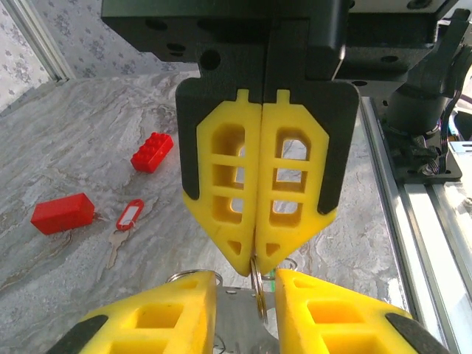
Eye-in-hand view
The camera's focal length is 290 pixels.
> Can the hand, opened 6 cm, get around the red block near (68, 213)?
yep
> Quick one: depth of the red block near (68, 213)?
It's roughly 34.0 cm from the lens.
